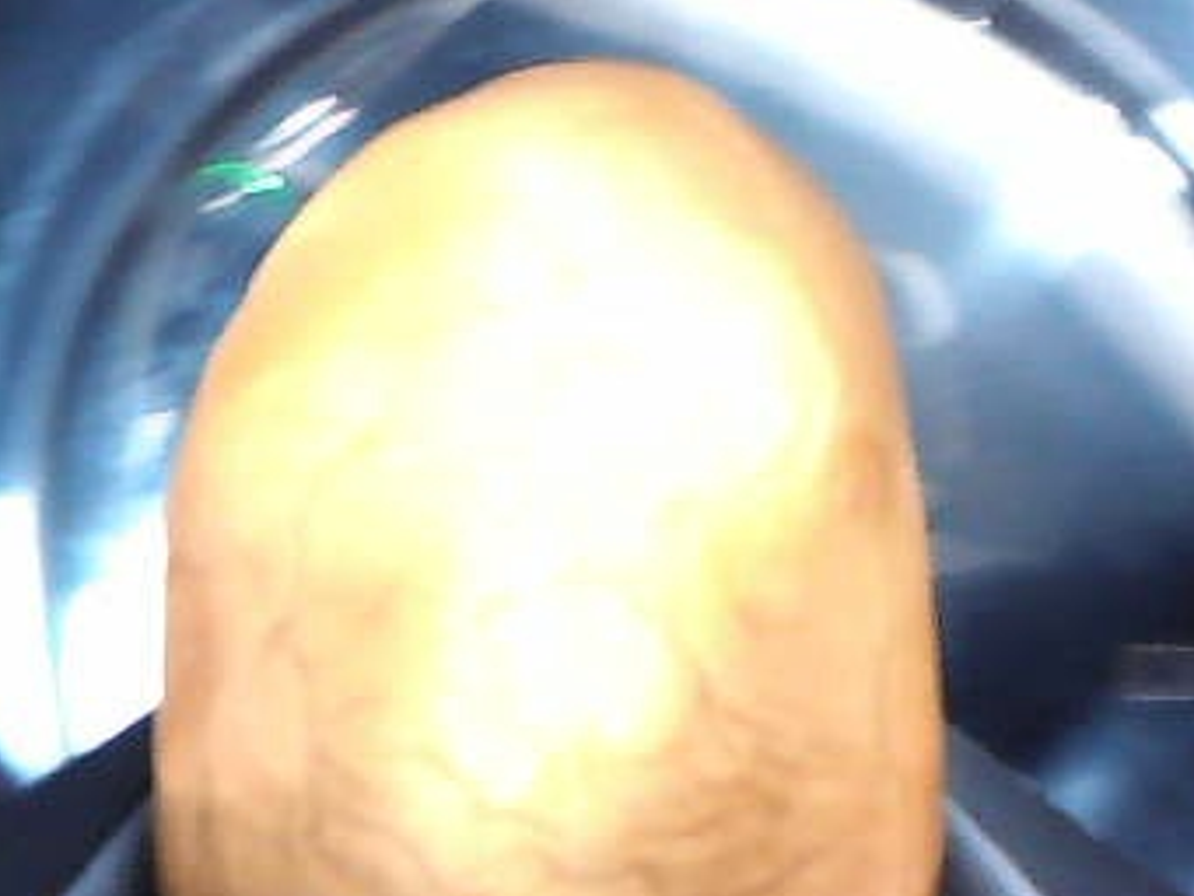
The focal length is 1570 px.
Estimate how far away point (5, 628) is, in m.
0.171
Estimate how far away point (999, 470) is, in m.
0.172
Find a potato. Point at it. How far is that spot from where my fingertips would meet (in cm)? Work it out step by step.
Where the fingertips would meet: pixel (558, 716), depth: about 13.4 cm
Potato: pixel (551, 747), depth: about 7.8 cm
Ahead = object depth - fingertip depth = 7.8 - 13.4 = -5.6 cm
Right of the fingertips: about 0.0 cm
Down from the fingertips: about -0.9 cm
Total distance = sqrt(ahead^2 + right^2 + down^2) = sqrt((-5.6)^2 + 0.0^2 + (-0.9)^2) = 5.7 cm
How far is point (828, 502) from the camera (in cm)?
8.7
